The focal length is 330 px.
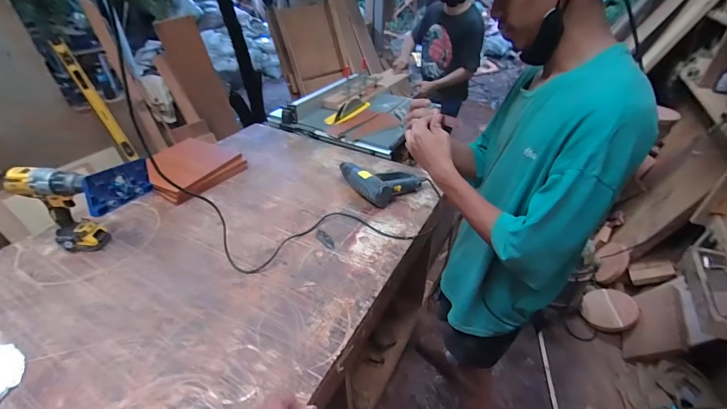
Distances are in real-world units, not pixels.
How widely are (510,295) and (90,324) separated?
3.083 ft

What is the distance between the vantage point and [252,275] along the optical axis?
2.768 ft

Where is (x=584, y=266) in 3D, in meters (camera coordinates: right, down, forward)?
(1.039, 0.289, 1.537)

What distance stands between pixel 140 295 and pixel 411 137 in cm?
73.8

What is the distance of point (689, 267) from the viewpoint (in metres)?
1.113

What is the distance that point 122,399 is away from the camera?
2.008ft

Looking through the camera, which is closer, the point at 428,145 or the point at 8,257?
the point at 428,145

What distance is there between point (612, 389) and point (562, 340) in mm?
248

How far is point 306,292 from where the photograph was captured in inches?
31.50

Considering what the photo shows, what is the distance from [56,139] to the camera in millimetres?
1654

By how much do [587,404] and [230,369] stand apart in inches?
59.68

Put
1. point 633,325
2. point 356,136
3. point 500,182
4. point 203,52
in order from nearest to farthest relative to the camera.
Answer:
point 500,182, point 356,136, point 633,325, point 203,52

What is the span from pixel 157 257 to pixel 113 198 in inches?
7.95

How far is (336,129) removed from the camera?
1.498 m

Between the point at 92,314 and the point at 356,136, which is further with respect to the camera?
the point at 356,136

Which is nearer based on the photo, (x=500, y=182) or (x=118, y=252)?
(x=500, y=182)

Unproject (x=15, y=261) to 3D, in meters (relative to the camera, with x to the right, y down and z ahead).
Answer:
(-0.926, 0.152, 0.876)

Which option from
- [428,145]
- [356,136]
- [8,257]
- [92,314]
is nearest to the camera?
[428,145]

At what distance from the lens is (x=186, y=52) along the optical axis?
2016 mm

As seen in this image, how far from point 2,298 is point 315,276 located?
738mm

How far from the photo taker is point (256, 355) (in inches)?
26.85

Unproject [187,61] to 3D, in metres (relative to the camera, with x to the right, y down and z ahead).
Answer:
(-1.088, -0.888, 2.045)

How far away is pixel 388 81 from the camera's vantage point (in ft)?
6.534
